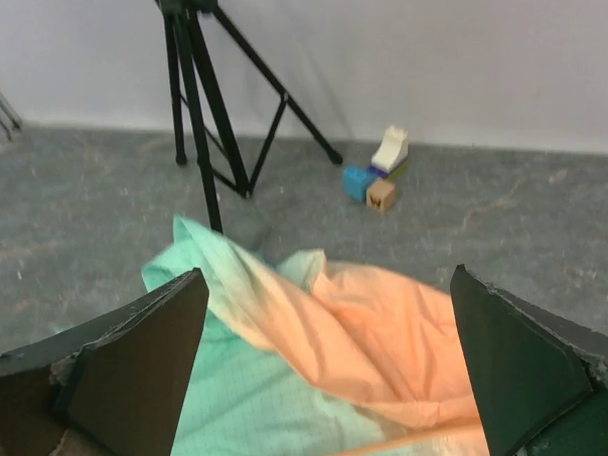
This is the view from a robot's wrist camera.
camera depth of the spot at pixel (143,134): 31.6 in
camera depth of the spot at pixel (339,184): 25.6 in
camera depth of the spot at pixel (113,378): 3.5 in
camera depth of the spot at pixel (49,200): 28.3 in
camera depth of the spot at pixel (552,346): 3.1 in
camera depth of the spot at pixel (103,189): 28.2 in
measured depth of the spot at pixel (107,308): 22.1 in
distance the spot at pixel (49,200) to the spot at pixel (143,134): 7.5 in
